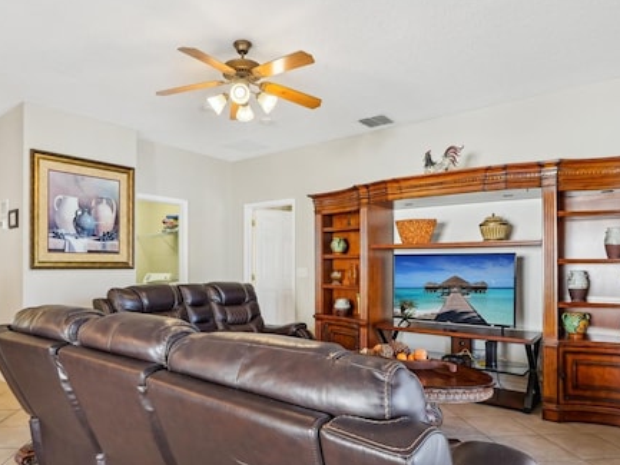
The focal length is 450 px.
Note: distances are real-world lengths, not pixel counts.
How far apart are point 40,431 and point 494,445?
218 cm

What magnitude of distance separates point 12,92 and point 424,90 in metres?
3.65

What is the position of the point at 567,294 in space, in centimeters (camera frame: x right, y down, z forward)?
(217, 53, 396)

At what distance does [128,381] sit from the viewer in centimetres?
142

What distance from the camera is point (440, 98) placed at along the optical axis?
4.29 m

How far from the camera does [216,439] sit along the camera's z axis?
46.9 inches

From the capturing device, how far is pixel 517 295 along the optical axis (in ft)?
14.0

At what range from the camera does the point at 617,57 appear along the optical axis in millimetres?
3546

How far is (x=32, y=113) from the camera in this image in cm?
419

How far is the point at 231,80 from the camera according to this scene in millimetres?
3147

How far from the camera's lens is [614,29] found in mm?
3136

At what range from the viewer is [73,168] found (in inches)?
175

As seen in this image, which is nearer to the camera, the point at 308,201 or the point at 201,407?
the point at 201,407

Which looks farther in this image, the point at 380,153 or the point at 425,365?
the point at 380,153

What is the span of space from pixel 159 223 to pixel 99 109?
11.1ft

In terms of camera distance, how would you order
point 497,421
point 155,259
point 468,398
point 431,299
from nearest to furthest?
point 468,398 → point 497,421 → point 431,299 → point 155,259

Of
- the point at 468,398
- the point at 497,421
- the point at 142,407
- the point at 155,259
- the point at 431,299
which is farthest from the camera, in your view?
the point at 155,259

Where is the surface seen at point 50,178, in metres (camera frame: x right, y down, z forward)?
(-2.51, -0.52, 4.25)

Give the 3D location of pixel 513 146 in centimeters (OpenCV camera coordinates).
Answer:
(189, -79, 439)

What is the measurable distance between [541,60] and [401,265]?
2.16 meters

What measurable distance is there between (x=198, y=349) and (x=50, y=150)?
3.83 metres

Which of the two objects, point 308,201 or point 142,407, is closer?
point 142,407

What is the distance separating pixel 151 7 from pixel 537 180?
10.3 feet
